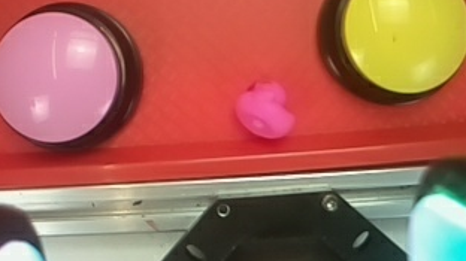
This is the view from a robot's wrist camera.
(1) Of the yellow button seen at (396, 30) or the pink button seen at (56, 78), which would a right-moving sweep hit last?
Solution: the yellow button
(2) To have a horizontal scan of the image reach the yellow button seen at (396, 30) only after the pink button seen at (56, 78), should it begin at the right or left edge?
Solution: left
